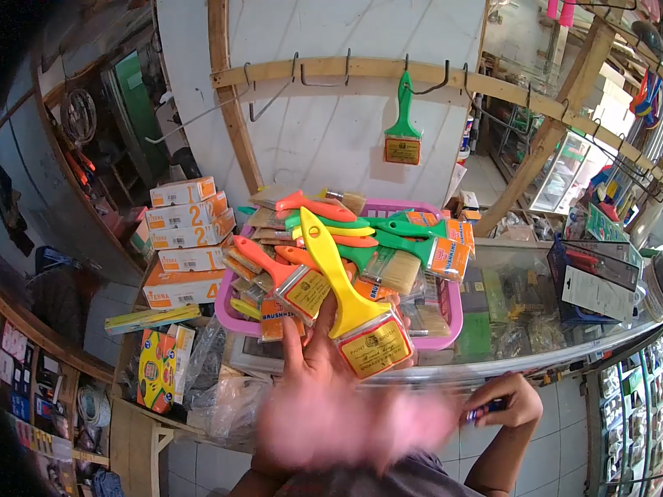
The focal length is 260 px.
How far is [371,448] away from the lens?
200mm

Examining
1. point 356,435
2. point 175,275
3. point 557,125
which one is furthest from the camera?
point 175,275

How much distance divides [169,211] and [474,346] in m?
0.901

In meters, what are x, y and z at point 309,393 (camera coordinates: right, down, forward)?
(-0.025, 0.142, 0.222)

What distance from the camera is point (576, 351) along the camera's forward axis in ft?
1.216

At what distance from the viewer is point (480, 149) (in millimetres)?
2777

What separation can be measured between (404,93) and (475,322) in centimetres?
60.9

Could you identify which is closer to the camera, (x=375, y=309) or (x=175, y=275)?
(x=375, y=309)

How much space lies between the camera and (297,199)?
43.0 cm

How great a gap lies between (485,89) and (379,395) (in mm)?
523

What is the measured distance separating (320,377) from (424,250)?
0.868 ft

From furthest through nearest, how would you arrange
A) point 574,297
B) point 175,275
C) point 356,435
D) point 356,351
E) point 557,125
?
point 175,275 → point 574,297 → point 557,125 → point 356,351 → point 356,435

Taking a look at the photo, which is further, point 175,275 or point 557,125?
point 175,275

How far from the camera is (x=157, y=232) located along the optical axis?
59.2 centimetres

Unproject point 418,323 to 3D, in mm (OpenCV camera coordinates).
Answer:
(126, 111, 348)

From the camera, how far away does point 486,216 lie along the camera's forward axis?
0.664 m

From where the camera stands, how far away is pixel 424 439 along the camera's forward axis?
0.688 ft

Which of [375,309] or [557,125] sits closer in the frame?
[375,309]

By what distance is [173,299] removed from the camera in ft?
1.840

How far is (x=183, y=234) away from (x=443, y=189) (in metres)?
0.682

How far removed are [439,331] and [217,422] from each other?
1.596 ft

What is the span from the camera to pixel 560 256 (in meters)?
0.471

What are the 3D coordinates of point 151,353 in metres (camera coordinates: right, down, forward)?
(-0.441, 0.242, 0.459)
